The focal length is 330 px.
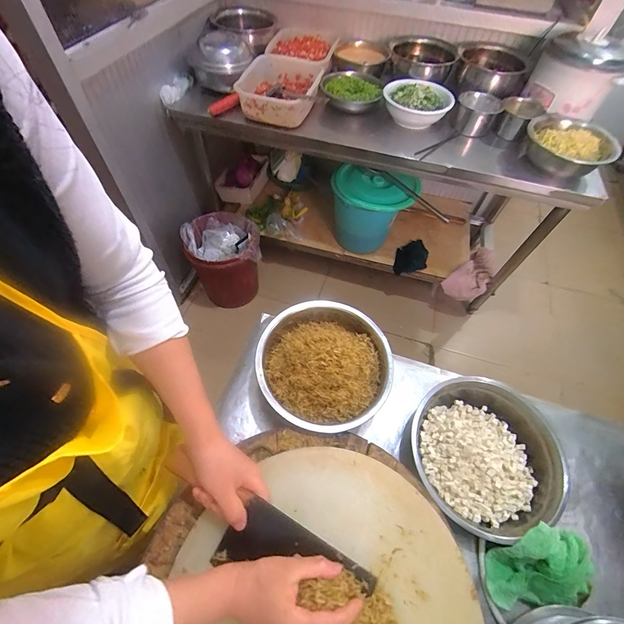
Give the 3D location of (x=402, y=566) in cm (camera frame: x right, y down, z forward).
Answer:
(11.3, 32.1, 41.1)

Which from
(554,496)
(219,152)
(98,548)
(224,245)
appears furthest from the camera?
(224,245)

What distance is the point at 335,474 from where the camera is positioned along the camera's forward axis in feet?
1.506

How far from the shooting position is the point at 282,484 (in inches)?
17.88

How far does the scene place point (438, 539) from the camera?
0.428 metres

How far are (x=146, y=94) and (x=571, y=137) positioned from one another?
5.100 ft

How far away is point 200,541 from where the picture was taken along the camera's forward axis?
15.99 inches

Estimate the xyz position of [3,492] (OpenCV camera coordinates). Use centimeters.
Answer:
(-19.6, 11.4, 20.7)

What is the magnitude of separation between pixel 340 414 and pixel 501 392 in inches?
12.07

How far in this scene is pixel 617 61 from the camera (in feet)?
4.300

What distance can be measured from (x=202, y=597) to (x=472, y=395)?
1.724ft

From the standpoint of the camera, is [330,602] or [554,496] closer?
[330,602]

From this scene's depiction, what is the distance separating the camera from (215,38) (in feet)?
3.853

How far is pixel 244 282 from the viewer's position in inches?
58.07

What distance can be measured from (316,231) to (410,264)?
19.44 inches

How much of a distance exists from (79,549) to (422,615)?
0.406m

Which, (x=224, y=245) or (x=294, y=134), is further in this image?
(x=224, y=245)

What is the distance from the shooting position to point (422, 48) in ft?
4.188

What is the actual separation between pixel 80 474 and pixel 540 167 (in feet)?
5.029

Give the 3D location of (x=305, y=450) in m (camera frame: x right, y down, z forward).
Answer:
(-0.010, 0.202, 0.474)

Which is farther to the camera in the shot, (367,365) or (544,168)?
(544,168)

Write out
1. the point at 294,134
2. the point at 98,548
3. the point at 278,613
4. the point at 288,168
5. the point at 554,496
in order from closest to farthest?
1. the point at 278,613
2. the point at 98,548
3. the point at 554,496
4. the point at 294,134
5. the point at 288,168

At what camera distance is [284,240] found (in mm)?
1609
